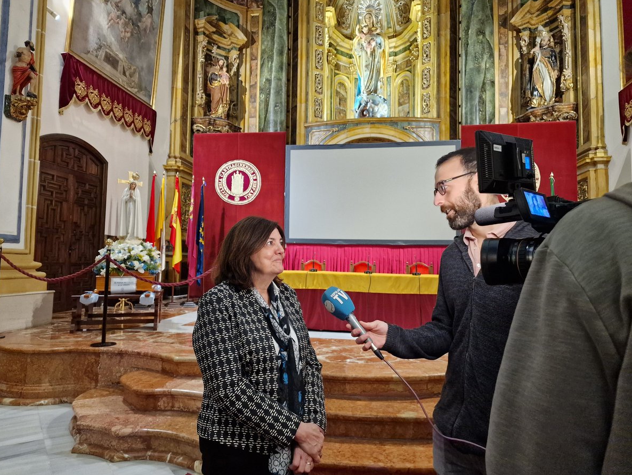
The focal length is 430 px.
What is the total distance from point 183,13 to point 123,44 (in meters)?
2.80

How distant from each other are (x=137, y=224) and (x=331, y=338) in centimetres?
447

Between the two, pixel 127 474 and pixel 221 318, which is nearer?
pixel 221 318

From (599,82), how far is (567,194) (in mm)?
3837

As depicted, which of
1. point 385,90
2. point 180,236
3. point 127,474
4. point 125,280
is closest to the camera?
point 127,474

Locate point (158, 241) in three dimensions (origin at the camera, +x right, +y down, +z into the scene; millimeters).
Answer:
(-3174, 82, 8570)

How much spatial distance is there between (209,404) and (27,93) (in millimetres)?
5608

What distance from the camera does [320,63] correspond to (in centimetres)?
1213

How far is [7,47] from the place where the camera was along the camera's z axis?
17.2 ft

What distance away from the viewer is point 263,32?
11.7m

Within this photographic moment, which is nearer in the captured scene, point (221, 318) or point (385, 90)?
point (221, 318)

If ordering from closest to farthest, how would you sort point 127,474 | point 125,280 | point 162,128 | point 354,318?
point 354,318 < point 127,474 < point 125,280 < point 162,128

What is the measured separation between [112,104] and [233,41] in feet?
16.2

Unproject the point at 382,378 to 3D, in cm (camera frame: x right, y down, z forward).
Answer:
(52, 110, 332)

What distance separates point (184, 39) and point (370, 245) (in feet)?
24.1

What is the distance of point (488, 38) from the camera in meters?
10.8

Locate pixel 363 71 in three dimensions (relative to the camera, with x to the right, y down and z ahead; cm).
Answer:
(137, -475, 1219)

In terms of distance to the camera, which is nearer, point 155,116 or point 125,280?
point 125,280

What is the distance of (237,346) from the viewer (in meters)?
1.58

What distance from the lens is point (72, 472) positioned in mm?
2757

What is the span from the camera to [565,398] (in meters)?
0.40

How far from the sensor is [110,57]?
7.72 meters

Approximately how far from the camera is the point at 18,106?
532cm
